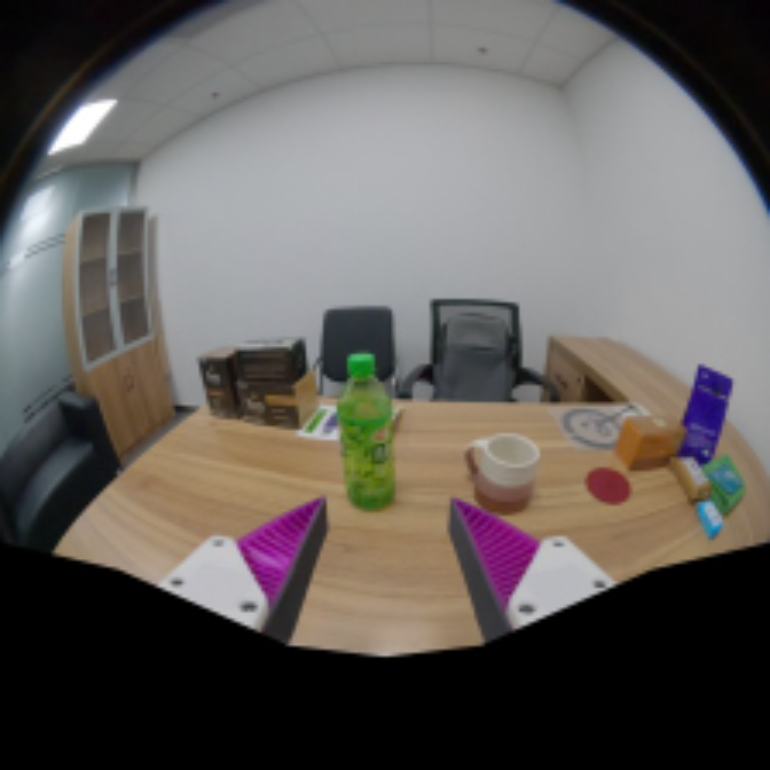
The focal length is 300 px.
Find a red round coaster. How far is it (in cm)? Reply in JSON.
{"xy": [610, 489], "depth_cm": 40.0}
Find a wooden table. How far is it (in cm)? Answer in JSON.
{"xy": [386, 586], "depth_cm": 31.0}
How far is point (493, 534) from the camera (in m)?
0.10
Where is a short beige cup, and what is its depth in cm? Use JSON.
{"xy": [507, 465], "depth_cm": 37.6}
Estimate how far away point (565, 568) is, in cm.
6.6
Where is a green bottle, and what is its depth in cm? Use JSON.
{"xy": [366, 431], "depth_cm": 38.6}
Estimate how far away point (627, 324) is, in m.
1.20
